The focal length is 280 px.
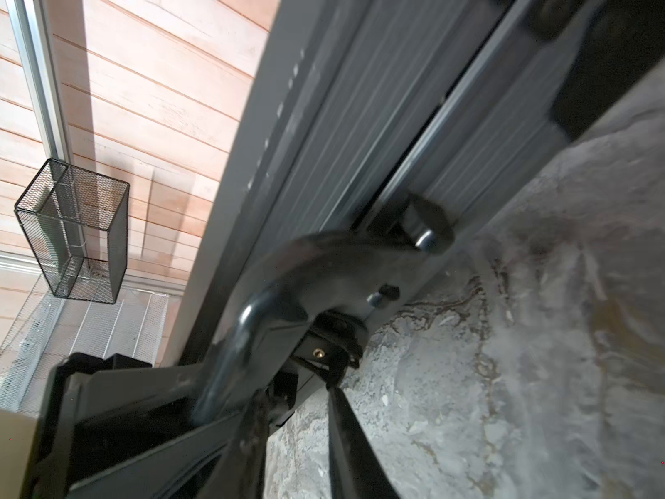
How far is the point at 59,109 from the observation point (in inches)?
15.68

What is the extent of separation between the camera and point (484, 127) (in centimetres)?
8.0

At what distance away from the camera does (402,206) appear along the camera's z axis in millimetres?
95

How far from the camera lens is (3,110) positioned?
39.7 cm

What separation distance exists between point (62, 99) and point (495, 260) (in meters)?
0.623

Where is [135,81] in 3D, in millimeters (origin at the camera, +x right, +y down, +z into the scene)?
(-314, -249, 404)

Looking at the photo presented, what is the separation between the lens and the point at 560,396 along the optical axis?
11.7cm

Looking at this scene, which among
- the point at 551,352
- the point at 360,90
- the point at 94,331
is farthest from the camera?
the point at 94,331

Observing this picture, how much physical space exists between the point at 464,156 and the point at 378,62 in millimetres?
37

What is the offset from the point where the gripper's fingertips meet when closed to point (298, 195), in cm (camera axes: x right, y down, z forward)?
(-0.1, -6.6, -0.4)

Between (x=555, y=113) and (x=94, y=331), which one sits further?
(x=94, y=331)

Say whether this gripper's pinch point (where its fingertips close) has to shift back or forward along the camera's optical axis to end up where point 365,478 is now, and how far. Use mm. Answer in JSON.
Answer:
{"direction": "back", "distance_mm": 33}

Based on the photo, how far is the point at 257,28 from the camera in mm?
375

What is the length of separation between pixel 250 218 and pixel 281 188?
0.018 meters

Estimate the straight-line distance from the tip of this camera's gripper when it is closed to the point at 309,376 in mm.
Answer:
55

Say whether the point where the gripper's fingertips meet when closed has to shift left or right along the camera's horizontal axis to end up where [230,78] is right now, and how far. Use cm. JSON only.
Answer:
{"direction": "left", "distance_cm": 15.1}

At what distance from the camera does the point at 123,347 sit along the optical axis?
0.688 metres

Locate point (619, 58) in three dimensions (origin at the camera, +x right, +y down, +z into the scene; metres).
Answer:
(0.066, -0.042, 0.073)

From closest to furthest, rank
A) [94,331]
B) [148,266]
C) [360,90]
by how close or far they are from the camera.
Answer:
[360,90]
[94,331]
[148,266]

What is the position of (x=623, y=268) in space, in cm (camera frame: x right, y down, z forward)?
(10.0, 0.6, 11.1)

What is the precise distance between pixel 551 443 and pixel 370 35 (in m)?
0.144

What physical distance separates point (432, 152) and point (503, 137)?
0.019 m

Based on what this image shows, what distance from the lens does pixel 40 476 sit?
0.302 feet

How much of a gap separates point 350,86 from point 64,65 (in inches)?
21.76

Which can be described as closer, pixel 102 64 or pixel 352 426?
pixel 352 426

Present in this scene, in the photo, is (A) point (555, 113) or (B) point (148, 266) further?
(B) point (148, 266)

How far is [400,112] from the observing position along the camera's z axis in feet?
0.245
